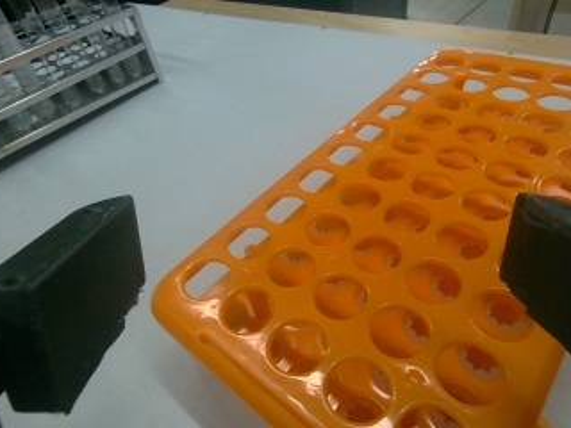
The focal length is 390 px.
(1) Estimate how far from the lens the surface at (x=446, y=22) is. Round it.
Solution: The z-distance from the camera to the surface at (x=446, y=22) is 80 in.
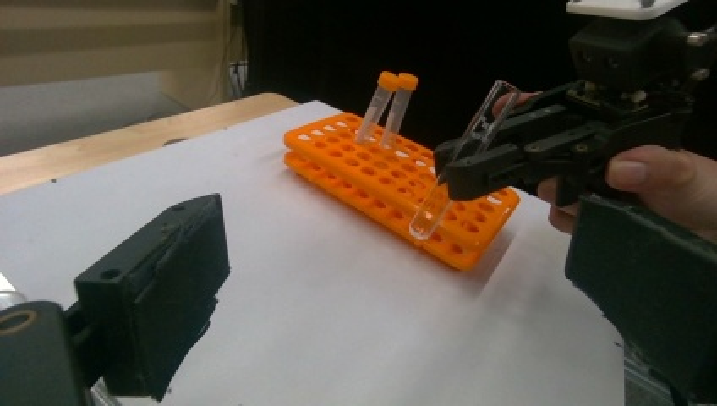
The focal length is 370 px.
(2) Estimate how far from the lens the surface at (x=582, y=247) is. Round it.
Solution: The z-distance from the camera to the surface at (x=582, y=247) is 4 in.
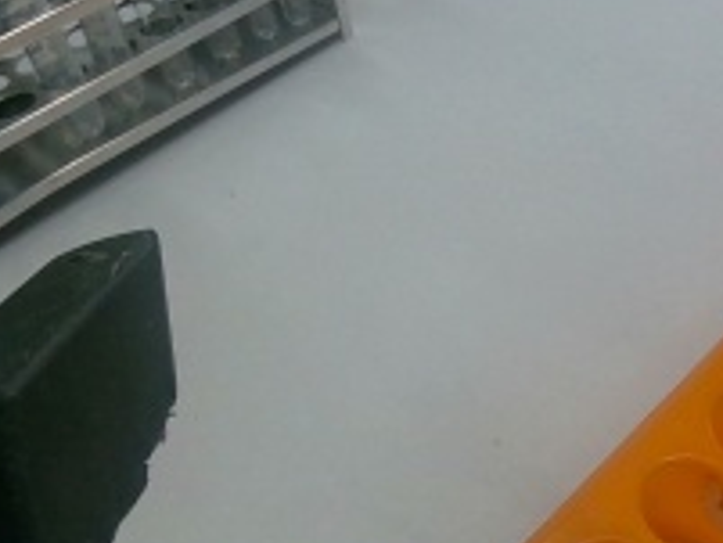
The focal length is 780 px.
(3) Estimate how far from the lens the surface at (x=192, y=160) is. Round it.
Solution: The z-distance from the camera to the surface at (x=192, y=160) is 13 in.
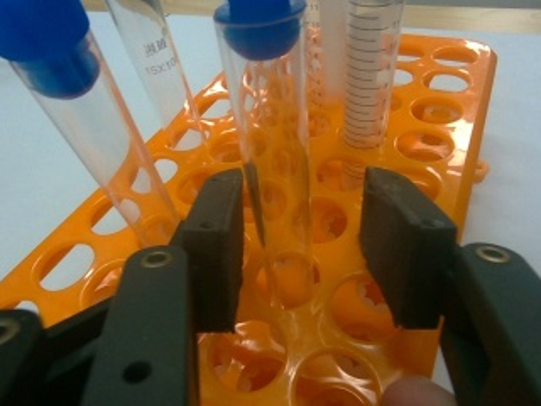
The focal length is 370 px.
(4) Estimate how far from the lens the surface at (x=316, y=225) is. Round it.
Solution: The z-distance from the camera to the surface at (x=316, y=225) is 5 in.
